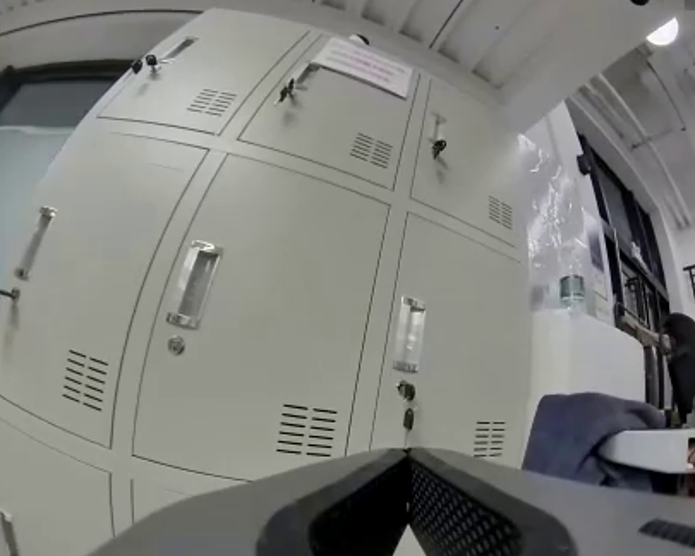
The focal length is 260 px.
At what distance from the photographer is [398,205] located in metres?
0.425

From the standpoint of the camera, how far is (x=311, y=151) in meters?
0.420

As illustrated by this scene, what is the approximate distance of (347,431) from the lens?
0.297 m

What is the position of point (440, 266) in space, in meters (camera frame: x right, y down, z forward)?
(0.150, -0.021, 0.407)

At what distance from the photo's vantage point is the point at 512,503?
1.77 inches

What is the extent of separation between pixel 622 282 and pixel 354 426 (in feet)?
10.186

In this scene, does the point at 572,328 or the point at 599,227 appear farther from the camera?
the point at 599,227

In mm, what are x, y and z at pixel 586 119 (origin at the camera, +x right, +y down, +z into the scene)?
(3118, -2402, 2425)

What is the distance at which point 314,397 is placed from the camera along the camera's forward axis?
30.4 cm

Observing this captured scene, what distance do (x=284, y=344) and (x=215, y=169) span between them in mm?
276

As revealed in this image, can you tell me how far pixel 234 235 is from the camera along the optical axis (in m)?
0.349

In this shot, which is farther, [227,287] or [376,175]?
[376,175]

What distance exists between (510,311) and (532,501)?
0.453 metres

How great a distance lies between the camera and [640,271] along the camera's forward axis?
6.590ft

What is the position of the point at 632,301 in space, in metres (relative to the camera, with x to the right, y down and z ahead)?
(3.385, 0.156, 1.962)

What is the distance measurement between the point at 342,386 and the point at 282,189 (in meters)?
0.292

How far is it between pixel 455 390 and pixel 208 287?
0.375 meters

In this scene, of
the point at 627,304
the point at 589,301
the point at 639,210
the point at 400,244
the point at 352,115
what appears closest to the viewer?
the point at 400,244

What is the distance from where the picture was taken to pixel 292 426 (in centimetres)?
28.8

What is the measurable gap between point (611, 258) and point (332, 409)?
127.45 inches

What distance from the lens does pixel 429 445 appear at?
12.23 inches

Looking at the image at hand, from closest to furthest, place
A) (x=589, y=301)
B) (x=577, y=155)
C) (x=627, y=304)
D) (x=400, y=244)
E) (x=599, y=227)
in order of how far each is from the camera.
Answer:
(x=400, y=244) → (x=589, y=301) → (x=599, y=227) → (x=577, y=155) → (x=627, y=304)

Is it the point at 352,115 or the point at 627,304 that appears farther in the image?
the point at 627,304
